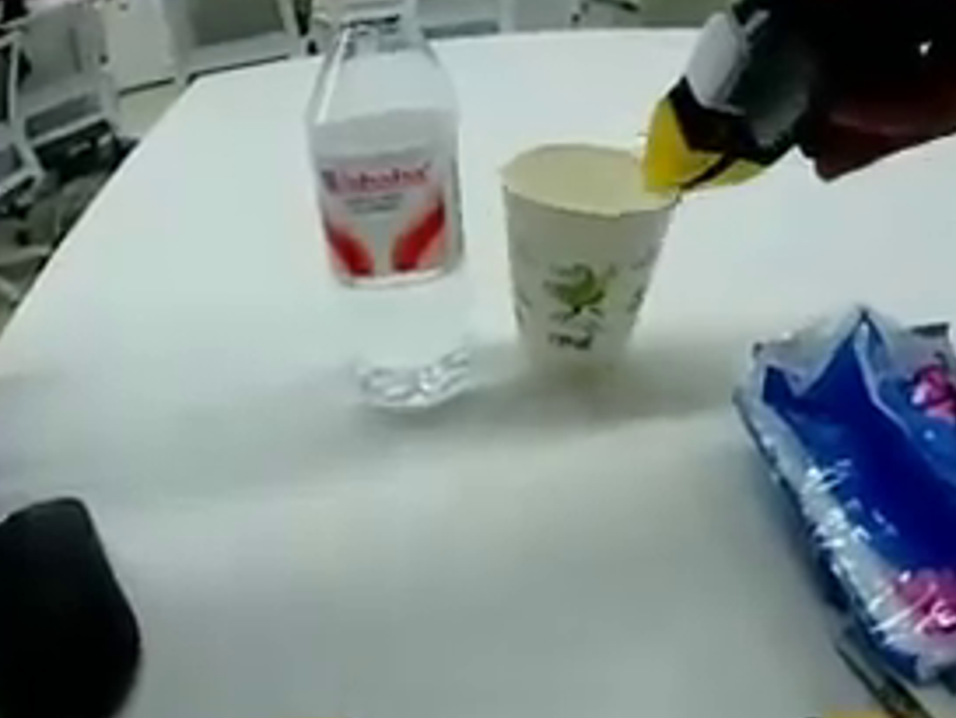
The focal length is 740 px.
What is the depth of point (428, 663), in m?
0.20
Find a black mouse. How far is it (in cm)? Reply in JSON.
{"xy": [47, 618], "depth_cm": 18.2}
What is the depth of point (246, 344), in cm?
33.8
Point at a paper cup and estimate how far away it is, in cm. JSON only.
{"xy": [583, 250], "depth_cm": 26.8}
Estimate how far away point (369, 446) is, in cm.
28.1
